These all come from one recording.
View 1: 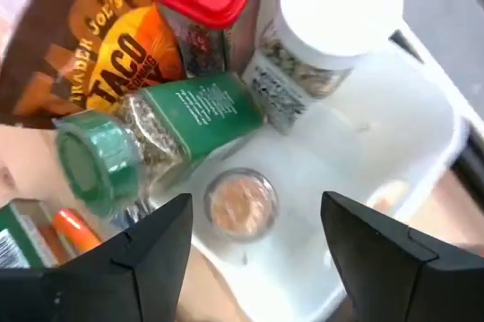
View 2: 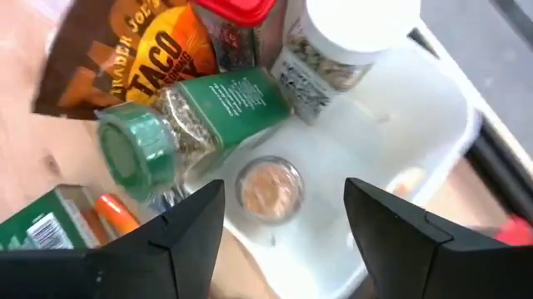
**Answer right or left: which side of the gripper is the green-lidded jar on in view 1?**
left

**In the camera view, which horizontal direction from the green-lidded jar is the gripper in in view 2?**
right

